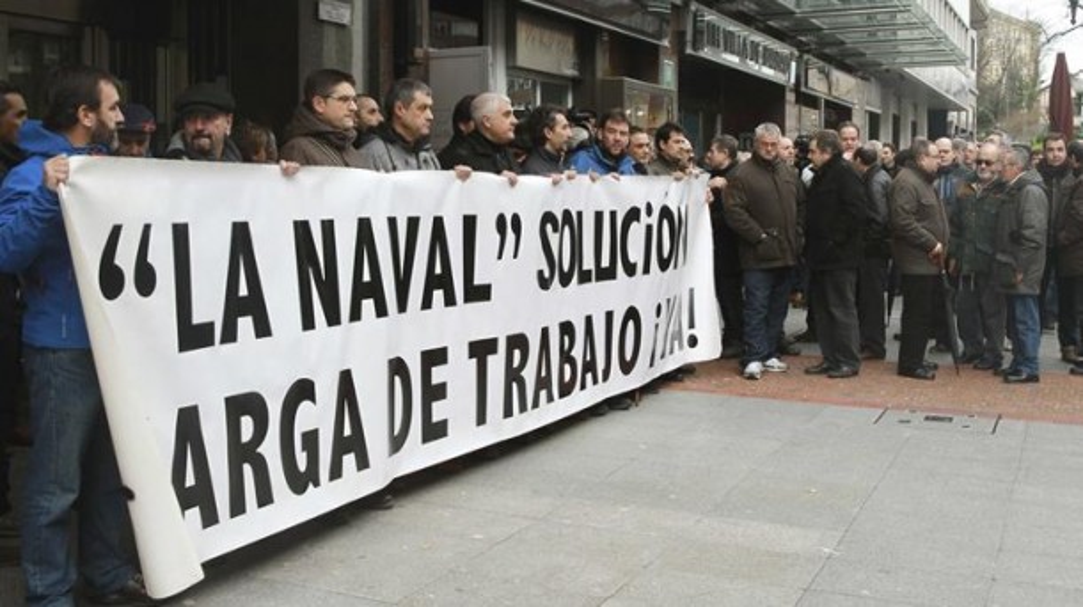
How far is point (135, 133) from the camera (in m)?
5.469
